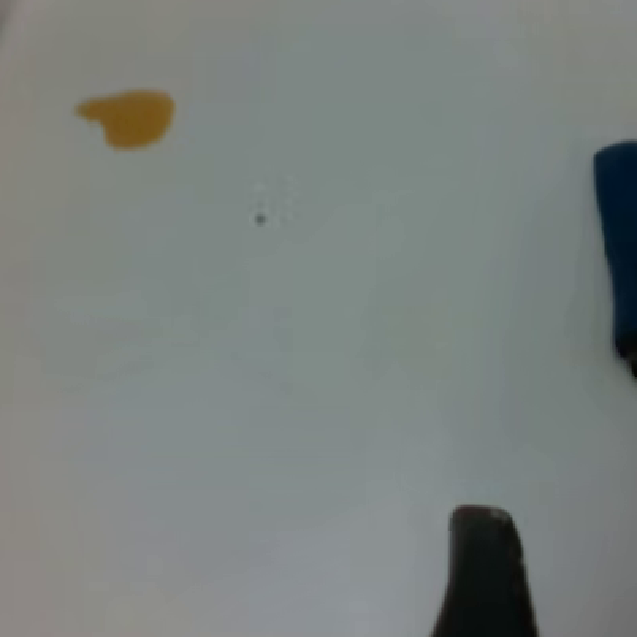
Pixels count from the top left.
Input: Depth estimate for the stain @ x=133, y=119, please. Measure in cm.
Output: 50.0cm
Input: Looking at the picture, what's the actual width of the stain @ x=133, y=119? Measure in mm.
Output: 45mm
